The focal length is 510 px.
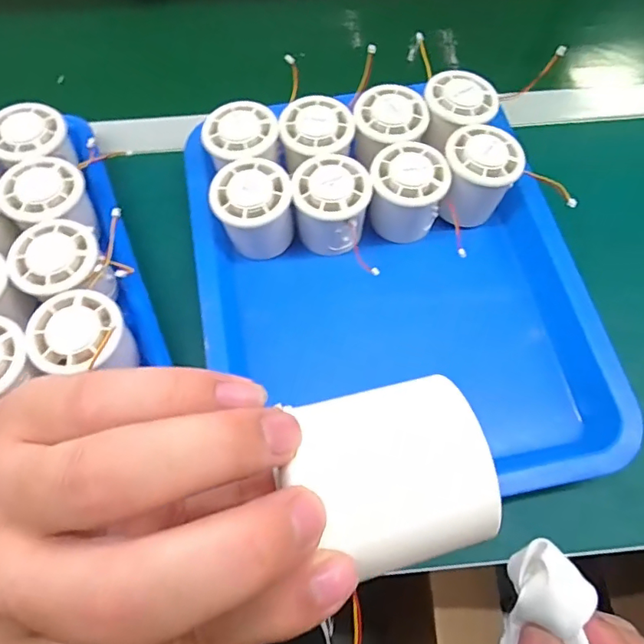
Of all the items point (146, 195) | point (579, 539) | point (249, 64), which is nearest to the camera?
point (579, 539)

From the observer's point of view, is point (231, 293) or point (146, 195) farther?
point (146, 195)

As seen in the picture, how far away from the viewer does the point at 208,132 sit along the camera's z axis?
383mm

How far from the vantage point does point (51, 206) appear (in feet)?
1.167

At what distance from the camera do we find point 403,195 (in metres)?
0.361

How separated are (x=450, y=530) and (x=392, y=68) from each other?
0.529 metres

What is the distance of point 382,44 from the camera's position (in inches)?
21.74

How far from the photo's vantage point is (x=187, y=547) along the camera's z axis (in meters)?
0.099

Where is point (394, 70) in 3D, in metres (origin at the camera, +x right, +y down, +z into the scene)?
(0.078, -0.272, 0.549)

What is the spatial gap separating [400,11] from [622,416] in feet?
1.642

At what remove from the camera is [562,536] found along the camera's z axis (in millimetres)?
321

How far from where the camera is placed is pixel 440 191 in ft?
1.183

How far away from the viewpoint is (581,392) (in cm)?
33.8

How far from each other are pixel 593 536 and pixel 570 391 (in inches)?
3.64

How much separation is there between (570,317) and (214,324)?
24.5cm

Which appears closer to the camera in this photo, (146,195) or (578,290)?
(578,290)

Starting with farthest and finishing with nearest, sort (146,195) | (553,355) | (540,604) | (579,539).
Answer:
(146,195)
(553,355)
(579,539)
(540,604)

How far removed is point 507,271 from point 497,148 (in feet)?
0.293

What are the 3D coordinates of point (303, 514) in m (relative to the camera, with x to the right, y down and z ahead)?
(-0.004, 0.045, 0.118)

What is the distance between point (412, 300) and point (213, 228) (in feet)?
0.536

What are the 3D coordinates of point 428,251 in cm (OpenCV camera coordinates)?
(8.4, -5.6, 40.0)

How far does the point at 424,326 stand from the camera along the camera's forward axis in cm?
39.5

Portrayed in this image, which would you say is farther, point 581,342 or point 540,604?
point 581,342
